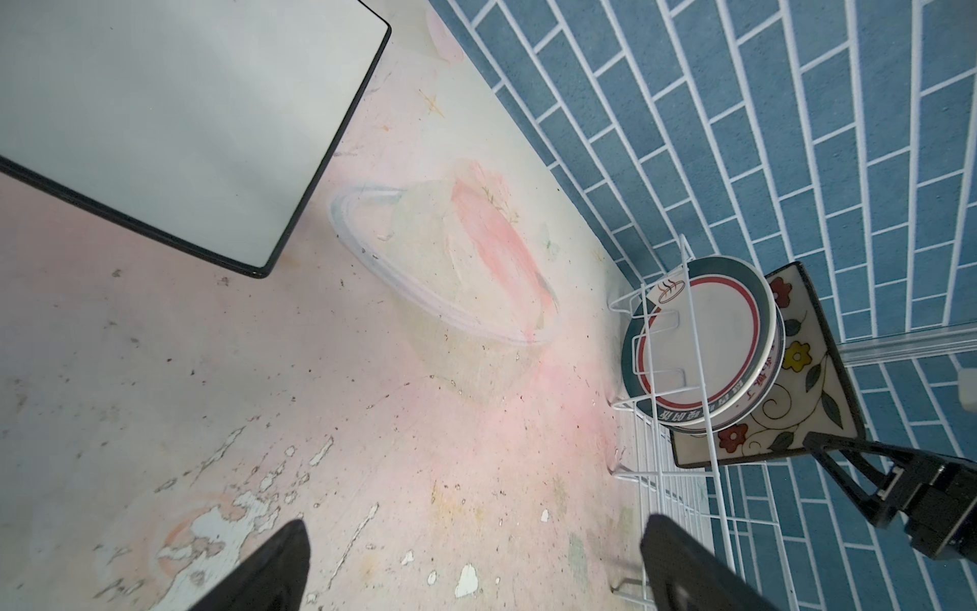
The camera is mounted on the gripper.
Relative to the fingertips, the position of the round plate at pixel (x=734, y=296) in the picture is higher.
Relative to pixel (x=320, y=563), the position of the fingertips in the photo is higher.
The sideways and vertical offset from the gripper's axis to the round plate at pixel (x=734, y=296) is 11 inches to the right and 2 inches down.
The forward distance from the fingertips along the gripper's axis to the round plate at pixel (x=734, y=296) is 11 inches.
